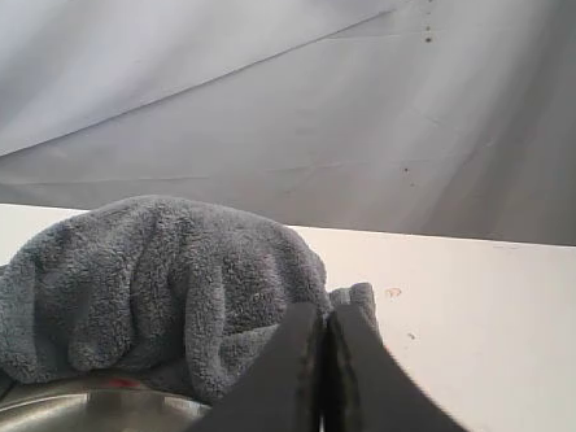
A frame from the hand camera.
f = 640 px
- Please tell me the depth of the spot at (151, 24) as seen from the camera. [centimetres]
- 117.0 cm
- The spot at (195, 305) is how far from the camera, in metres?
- 0.425 m
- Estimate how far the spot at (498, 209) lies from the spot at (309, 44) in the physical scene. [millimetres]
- 505 mm
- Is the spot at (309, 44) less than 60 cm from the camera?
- No
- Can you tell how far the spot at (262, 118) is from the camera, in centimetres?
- 123.5 cm
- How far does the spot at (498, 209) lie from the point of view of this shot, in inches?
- 50.6 in
